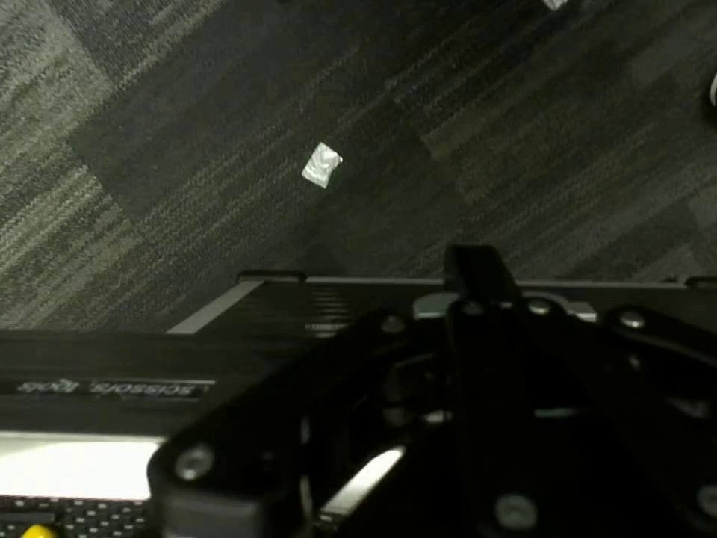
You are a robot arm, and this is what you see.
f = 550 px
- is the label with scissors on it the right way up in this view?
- No, the label's text appears upside down from here.
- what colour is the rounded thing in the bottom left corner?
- Yellow
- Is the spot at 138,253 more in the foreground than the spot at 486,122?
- No
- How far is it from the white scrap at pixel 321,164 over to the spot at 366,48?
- 21.1 cm
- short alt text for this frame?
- Shiny scrap on carpet beside a tool cart
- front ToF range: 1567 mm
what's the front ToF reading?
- 1567 mm
